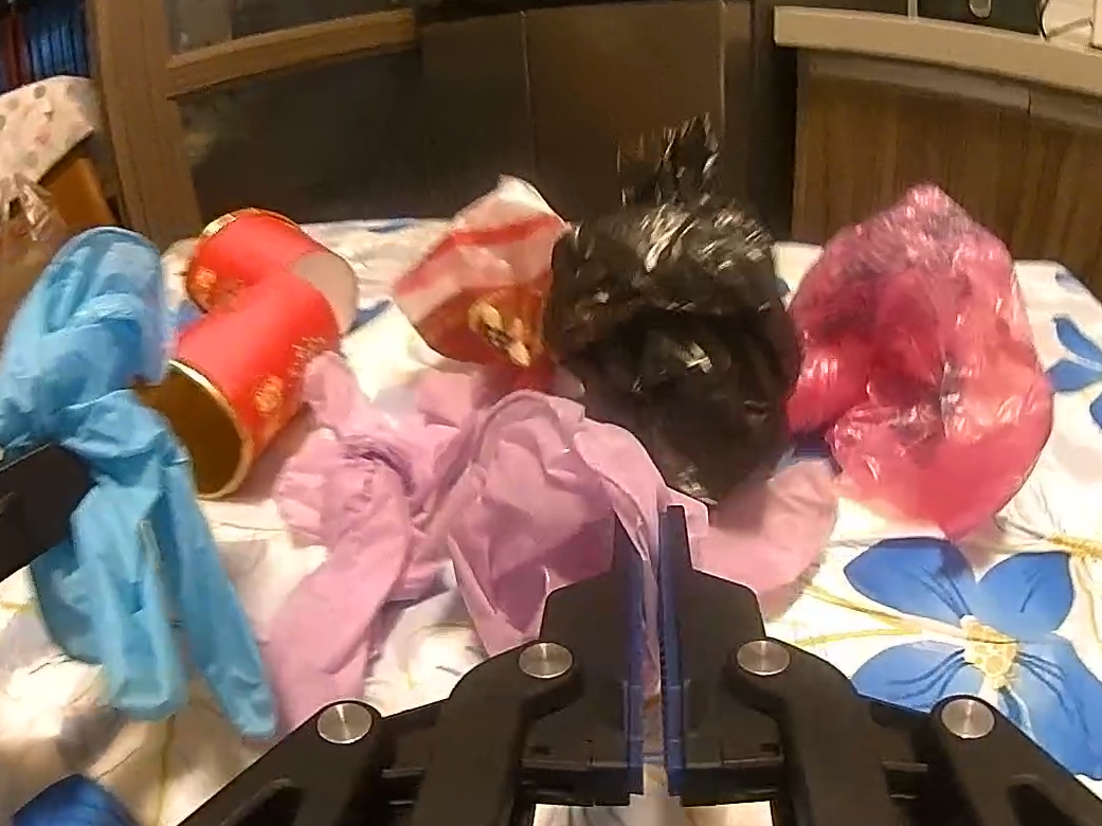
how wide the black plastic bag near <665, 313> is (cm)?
Roughly 5.6 centimetres.
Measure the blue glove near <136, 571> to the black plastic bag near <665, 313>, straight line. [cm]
Around 13.2 centimetres, point to point.
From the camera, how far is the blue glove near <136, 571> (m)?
The camera is 0.096 metres from the blue glove near <136, 571>.
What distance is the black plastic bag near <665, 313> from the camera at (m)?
Depth: 0.155 metres.
